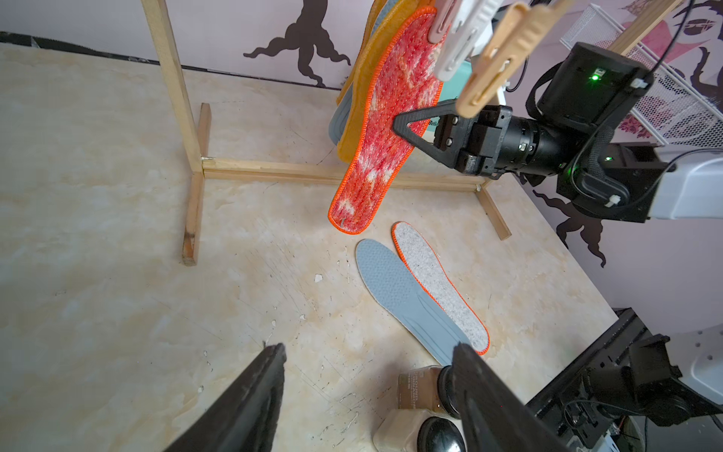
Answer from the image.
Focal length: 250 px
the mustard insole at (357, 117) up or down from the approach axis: Up.
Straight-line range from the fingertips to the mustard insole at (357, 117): 8.9 inches.
